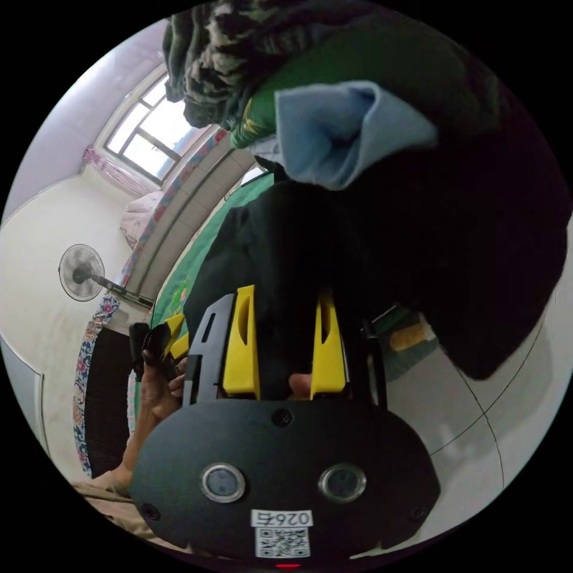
Quick one: depth of pixel 191,178?
A. 42 inches
B. 27 inches

A.

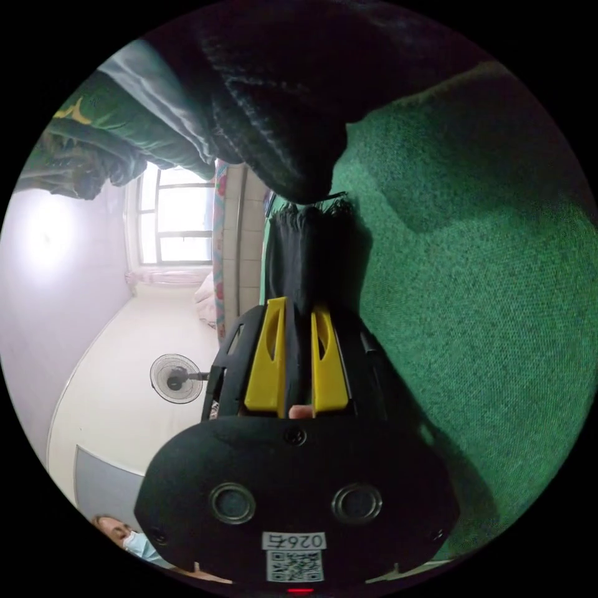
Quick one: depth of pixel 243,214?
A. 47 inches
B. 22 inches

A.

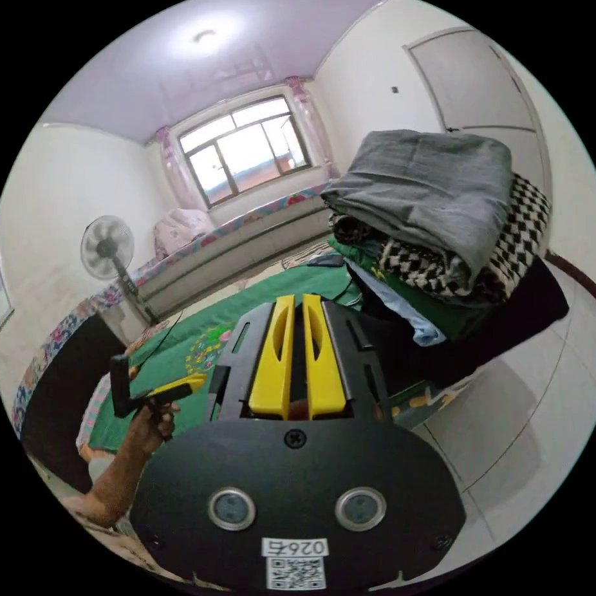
Quick one: depth of pixel 252,168?
A. 238 inches
B. 52 inches
C. 510 inches
D. 111 inches

D.

